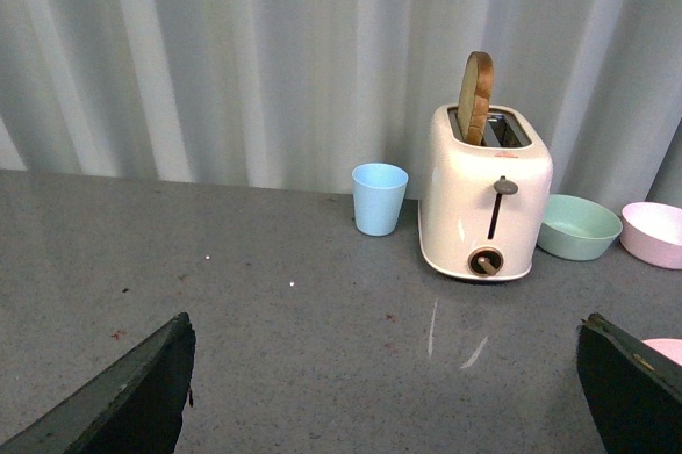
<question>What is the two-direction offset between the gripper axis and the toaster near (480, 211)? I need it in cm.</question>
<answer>right by 14.3, then down by 16.5</answer>
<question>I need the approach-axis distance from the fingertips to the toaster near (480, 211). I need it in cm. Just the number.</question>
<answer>37.4</answer>
